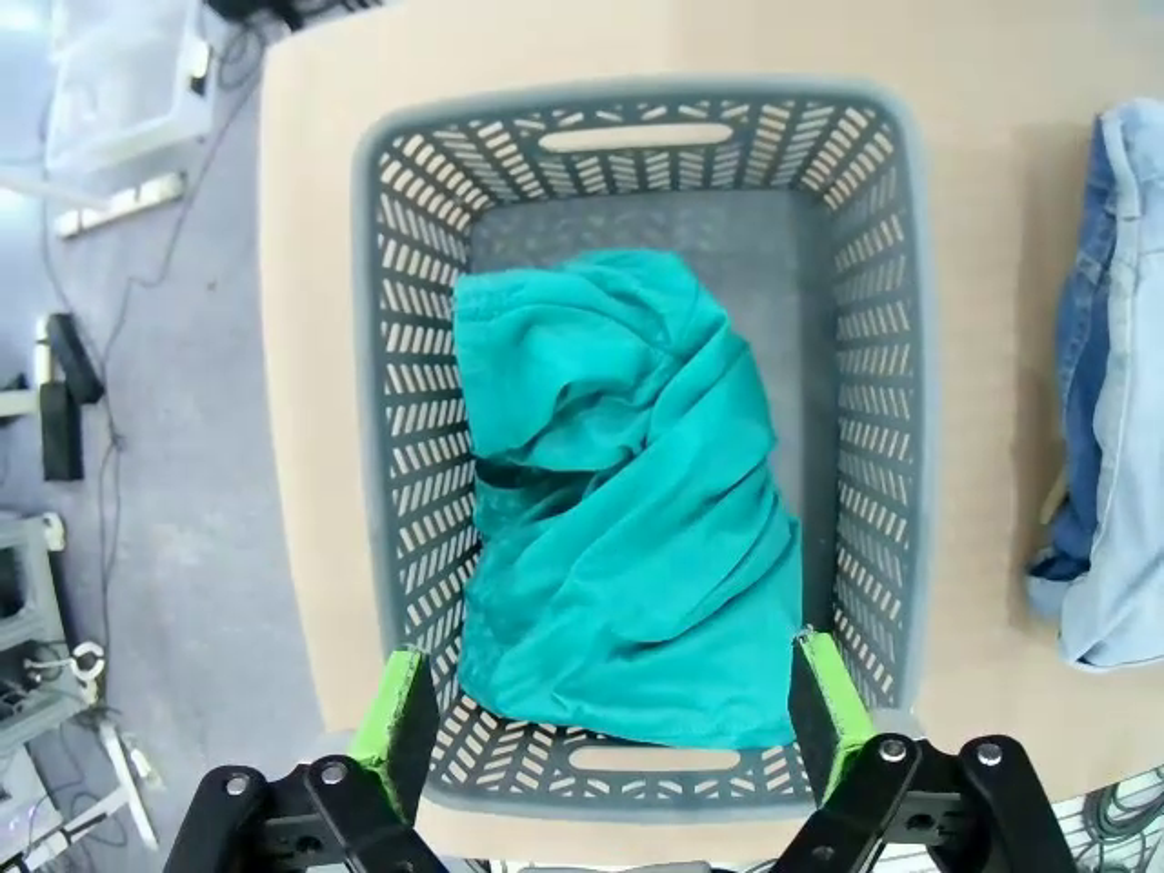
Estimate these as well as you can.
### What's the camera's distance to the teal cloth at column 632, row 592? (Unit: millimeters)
274

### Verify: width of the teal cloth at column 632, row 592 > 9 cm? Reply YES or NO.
YES.

